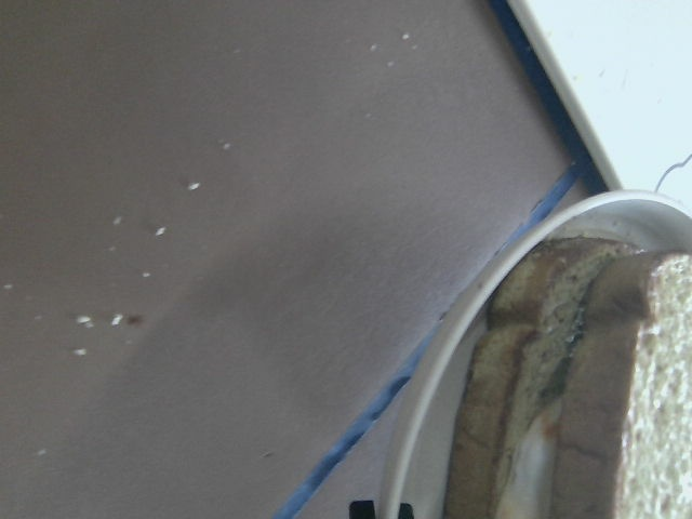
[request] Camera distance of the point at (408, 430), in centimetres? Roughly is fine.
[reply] I'd say 16 centimetres.
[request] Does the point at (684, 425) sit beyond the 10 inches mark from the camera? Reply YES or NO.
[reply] NO.
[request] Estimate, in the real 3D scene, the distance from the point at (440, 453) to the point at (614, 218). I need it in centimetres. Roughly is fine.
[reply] My estimate is 12 centimetres.
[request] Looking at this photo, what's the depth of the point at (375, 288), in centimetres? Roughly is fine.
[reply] Roughly 22 centimetres from the viewpoint.
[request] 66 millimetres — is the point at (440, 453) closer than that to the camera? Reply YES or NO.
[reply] NO.
